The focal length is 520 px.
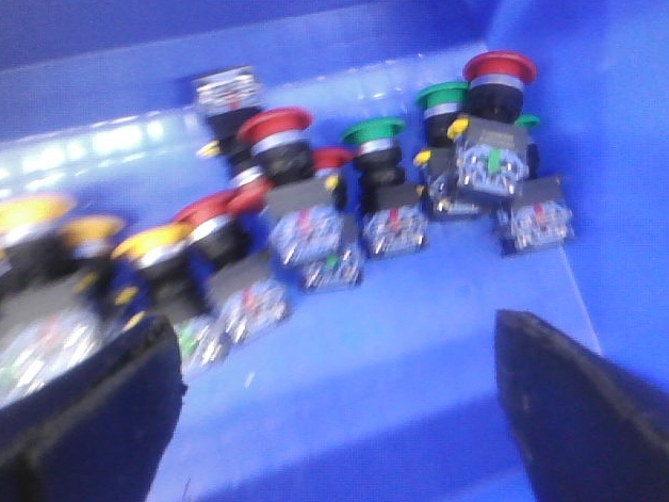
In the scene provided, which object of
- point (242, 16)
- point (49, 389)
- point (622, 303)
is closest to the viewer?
point (49, 389)

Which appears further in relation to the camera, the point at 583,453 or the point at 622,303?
the point at 622,303

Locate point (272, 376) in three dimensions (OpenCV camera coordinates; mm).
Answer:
(-34, 69, 292)

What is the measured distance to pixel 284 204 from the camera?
0.259 m

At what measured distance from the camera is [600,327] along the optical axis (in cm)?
30.7

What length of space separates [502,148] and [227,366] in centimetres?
18.6

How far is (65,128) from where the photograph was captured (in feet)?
0.982

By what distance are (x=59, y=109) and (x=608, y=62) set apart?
0.294 metres

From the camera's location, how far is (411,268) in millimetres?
310

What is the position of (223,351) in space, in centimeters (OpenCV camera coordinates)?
(-5.7, 5.1, 27.1)

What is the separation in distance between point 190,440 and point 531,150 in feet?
0.812

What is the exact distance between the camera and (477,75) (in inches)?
11.10

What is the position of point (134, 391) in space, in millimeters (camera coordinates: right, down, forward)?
(-32, 23, 86)

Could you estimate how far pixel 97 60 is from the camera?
30.7cm

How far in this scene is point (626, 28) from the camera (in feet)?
0.757

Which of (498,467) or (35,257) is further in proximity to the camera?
(498,467)

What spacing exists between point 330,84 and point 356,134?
2.00 inches

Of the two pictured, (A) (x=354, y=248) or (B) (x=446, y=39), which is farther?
(B) (x=446, y=39)

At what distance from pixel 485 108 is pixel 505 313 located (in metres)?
0.193

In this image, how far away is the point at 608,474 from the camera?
7.4 cm

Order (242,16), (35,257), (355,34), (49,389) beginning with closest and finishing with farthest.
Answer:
(49,389)
(35,257)
(242,16)
(355,34)

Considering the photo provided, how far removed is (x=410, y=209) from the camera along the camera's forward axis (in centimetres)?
28.9

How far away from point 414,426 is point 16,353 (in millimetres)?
201
